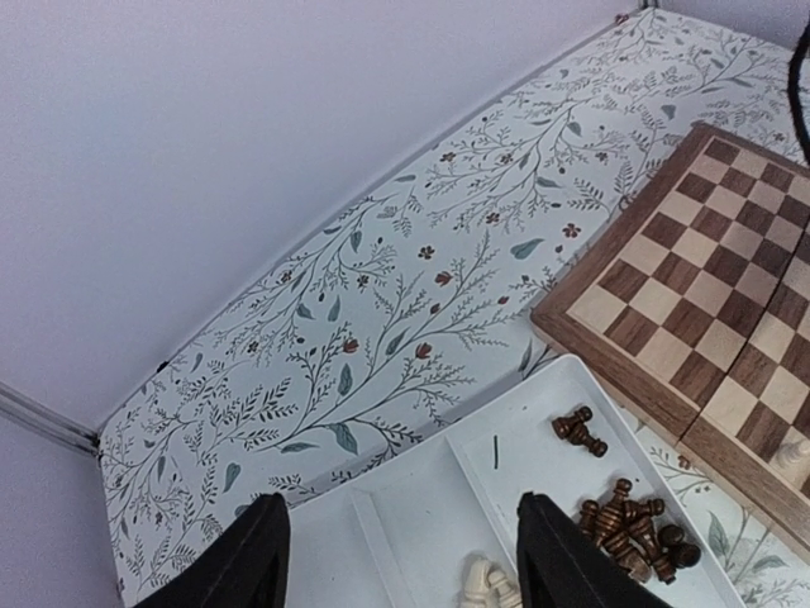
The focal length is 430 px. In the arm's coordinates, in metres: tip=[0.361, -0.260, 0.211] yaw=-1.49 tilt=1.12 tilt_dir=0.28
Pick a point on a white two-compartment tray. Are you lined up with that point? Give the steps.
White two-compartment tray: pixel (392, 538)
Spot straight below the gripper: (519, 547)
Error right in the image ≈ -0.091 m
Error up in the image ≈ 0.012 m
Image right, in the arm's axes = (cos(yaw), sin(yaw)) = (cos(-1.49), sin(-1.49)) = (0.081, -0.997)
Image up, in the arm's axes = (-sin(yaw), cos(yaw)) = (0.997, 0.081)
Move = error right × image right + error up × image up = -0.091 × (0.081, -0.997) + 0.012 × (0.997, 0.081) = (0.005, 0.092) m
New position = tip + move = (0.361, -0.260) + (0.005, 0.092) = (0.366, -0.168) m
Distance to move = √(0.005² + 0.092²) = 0.092 m
Lined up (within 0.02 m)? 0.092 ≥ 0.02, so no
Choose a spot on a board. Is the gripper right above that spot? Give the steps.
Board: pixel (681, 307)
Spot straight below the gripper: (519, 547)
Error right in the image ≈ 0.143 m
Error up in the image ≈ 0.137 m
Image right, in the arm's axes = (cos(yaw), sin(yaw)) = (cos(-1.49), sin(-1.49)) = (0.081, -0.997)
Image up, in the arm's axes = (-sin(yaw), cos(yaw)) = (0.997, 0.081)
Move = error right × image right + error up × image up = 0.143 × (0.081, -0.997) + 0.137 × (0.997, 0.081) = (0.148, -0.131) m
New position = tip + move = (0.361, -0.260) + (0.148, -0.131) = (0.509, -0.391) m
Distance to move = √(0.148² + (-0.131)²) = 0.198 m
Lined up (within 0.02 m)? 0.198 ≥ 0.02, so no
